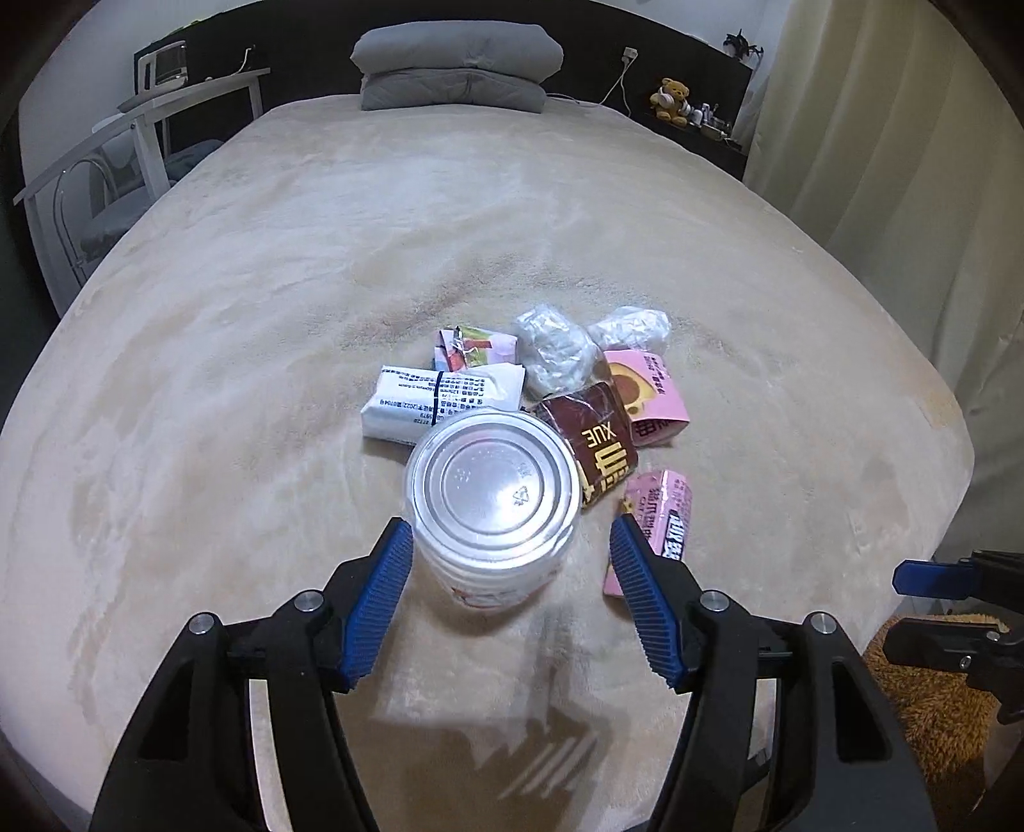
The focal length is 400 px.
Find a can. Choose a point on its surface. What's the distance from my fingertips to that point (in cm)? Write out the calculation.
Where the fingertips would meet: pixel (514, 530), depth ≈ 13.1 cm
Can: pixel (493, 493), depth ≈ 12.3 cm
Ahead = object depth - fingertip depth = 12.3 - 13.1 = -0.8 cm
Right of the fingertips ≈ -0.6 cm
Down from the fingertips ≈ -1.4 cm
Total distance = √(ahead² + right² + down²) = √((-0.8)² + (-0.6)² + (-1.4)²) = 1.7 cm
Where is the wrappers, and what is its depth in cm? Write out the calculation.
Position in the image: (602, 442)
Edge pixels: (570, 393), (620, 482)
Size in pixels = √((620 - 570)² + (482 - 393)²) = 102 px
Real size ≈ 5.4 cm
Depth = focal length × real size / size in pixels = 400 × 5.4 / 102 = 21.2 cm
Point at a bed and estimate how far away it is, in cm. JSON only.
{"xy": [256, 320], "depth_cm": 23.8}
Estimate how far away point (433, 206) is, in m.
0.383
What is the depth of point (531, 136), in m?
0.688
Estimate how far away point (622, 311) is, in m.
0.267
